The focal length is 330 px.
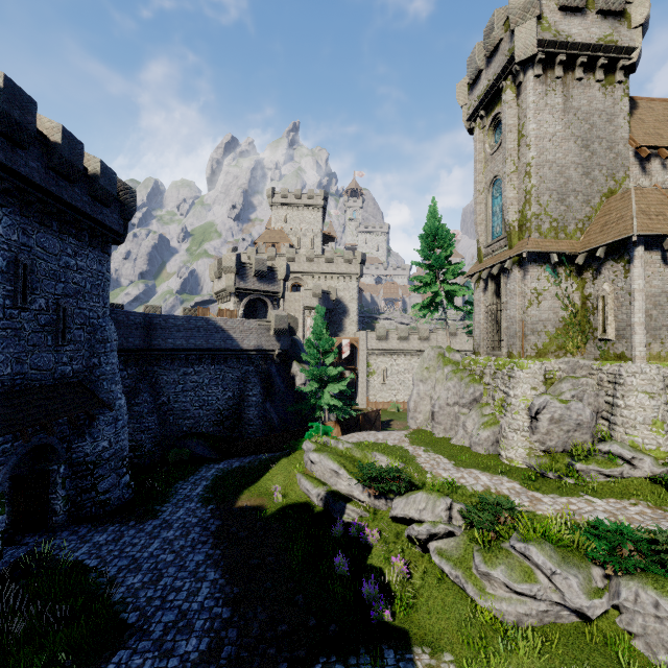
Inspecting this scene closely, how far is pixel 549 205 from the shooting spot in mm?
18141

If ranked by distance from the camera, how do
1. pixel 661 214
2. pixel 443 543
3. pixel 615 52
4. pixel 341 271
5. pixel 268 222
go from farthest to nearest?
pixel 268 222, pixel 341 271, pixel 615 52, pixel 661 214, pixel 443 543

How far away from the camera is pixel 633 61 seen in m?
18.3

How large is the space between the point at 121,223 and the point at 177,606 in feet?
59.6

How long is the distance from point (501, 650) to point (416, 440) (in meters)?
12.2

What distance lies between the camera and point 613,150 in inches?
730

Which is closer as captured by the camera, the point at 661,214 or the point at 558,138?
the point at 661,214

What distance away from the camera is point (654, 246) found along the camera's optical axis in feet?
50.0

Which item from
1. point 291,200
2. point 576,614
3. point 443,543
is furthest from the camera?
point 291,200

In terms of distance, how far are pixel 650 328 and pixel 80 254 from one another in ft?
87.7

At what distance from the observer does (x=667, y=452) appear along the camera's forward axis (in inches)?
524

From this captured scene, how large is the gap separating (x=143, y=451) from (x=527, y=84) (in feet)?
107

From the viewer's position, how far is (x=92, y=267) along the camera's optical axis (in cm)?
1691

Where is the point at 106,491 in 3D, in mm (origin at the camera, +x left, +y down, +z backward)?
(11374, 7870, -16734)

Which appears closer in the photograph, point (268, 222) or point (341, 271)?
point (341, 271)

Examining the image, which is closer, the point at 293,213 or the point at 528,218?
the point at 528,218

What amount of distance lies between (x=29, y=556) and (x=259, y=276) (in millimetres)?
25280

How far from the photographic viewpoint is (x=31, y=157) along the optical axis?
1256cm

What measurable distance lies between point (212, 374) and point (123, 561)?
15.6 m

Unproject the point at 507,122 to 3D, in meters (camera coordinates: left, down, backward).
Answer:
(-10.02, -12.19, -19.27)

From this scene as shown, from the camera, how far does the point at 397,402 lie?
47000mm

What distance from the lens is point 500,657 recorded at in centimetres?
803

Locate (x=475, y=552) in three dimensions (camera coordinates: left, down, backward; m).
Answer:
(-4.31, 6.66, -10.17)
